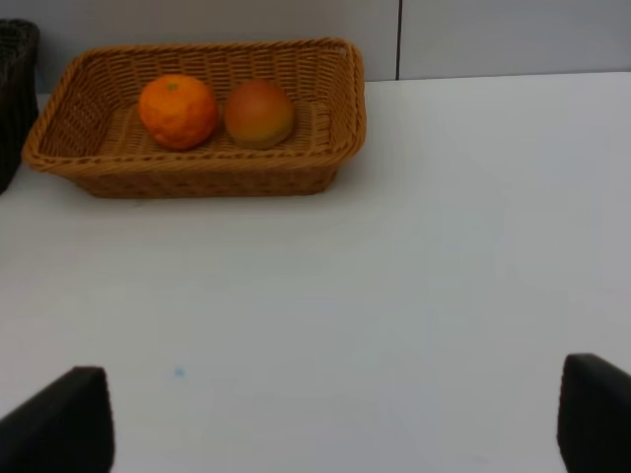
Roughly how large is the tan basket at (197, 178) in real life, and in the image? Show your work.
Real size ≈ 30.0 cm
Edges: (33, 127), (364, 115)
Size in pixels = √((364 - 33)² + (127 - 115)²) = 331 px
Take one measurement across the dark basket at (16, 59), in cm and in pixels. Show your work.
Real size ≈ 14.9 cm
Edges: (19, 20), (19, 166)
Size in pixels = 166 - 20 = 146 px
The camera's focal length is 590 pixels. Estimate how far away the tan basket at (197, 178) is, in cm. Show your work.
Depth = focal length × real size / size in pixels = 590 × 30.0 / 331 = 53.5 cm
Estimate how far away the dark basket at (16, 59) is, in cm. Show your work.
Depth = focal length × real size / size in pixels = 590 × 14.9 / 146 = 60.2 cm
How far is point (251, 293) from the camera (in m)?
0.487
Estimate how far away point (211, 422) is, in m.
0.411
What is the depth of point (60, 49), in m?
0.662
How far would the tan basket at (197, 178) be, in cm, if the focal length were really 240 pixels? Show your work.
Depth = focal length × real size / size in pixels = 240 × 30.0 / 331 = 21.8 cm
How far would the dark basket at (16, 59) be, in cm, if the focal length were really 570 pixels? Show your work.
Depth = focal length × real size / size in pixels = 570 × 14.9 / 146 = 58.2 cm
